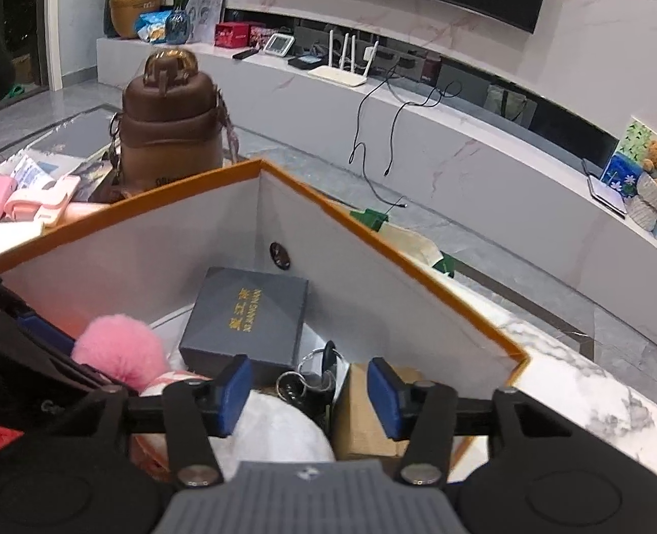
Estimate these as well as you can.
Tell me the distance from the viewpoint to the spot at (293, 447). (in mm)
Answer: approximately 159 millimeters
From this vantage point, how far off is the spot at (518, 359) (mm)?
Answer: approximately 168 millimeters
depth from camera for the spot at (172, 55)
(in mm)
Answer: approximately 291 millimeters
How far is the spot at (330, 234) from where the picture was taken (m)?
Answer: approximately 0.238 meters
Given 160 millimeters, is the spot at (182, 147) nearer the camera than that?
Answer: no
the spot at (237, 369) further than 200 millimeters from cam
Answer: no
